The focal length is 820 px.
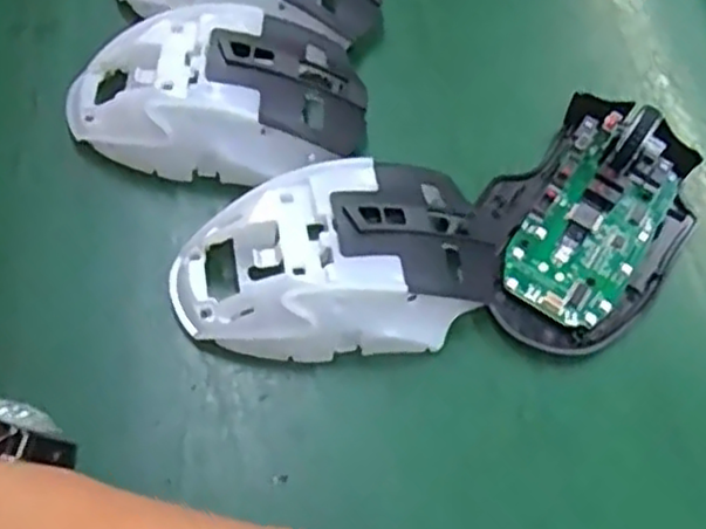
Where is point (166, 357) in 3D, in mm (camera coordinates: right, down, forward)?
(-65, 33, 286)

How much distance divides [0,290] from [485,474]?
0.184m

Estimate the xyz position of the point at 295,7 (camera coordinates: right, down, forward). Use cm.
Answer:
(-2.4, -10.6, 33.6)

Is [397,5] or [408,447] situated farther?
[397,5]

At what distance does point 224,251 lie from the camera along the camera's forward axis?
29.8 cm

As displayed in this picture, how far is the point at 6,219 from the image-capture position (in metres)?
0.309

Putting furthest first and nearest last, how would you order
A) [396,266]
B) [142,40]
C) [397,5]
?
[397,5], [142,40], [396,266]

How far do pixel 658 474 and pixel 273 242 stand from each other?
0.508 feet

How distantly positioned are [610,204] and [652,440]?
0.300ft

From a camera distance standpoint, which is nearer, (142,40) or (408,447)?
(408,447)

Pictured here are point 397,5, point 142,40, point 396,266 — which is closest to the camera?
point 396,266

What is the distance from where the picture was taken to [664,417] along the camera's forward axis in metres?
0.294

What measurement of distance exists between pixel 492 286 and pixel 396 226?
0.048m

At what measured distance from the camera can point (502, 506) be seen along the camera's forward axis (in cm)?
27.1

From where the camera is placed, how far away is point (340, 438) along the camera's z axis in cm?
27.5

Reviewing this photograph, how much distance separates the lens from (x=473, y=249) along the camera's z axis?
0.980ft

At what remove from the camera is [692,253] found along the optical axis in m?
0.326

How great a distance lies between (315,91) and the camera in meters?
0.317

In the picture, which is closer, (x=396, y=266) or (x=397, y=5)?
(x=396, y=266)

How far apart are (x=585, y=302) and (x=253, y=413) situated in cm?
12.7

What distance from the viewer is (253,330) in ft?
0.905

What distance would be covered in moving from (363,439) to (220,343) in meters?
0.059

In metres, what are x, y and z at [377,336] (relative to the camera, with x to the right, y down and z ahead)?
(0.008, 0.025, 0.281)
